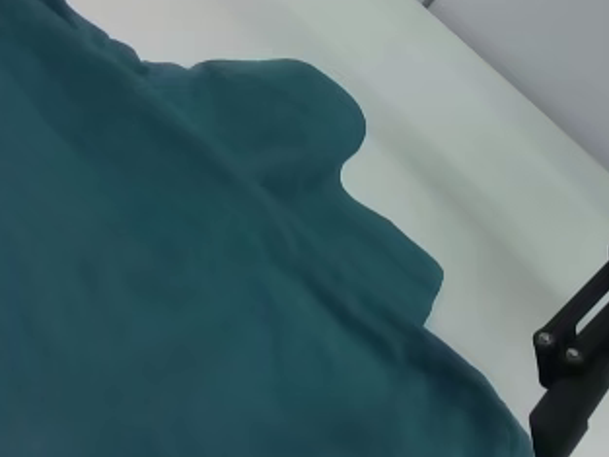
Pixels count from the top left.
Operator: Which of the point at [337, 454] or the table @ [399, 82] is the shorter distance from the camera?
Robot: the point at [337, 454]
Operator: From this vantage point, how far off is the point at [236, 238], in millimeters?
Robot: 438 mm
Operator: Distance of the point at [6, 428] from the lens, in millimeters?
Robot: 311 mm
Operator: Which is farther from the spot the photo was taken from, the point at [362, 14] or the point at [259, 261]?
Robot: the point at [362, 14]
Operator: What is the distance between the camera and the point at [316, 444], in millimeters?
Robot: 377 mm
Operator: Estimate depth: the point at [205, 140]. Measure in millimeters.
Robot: 459 mm
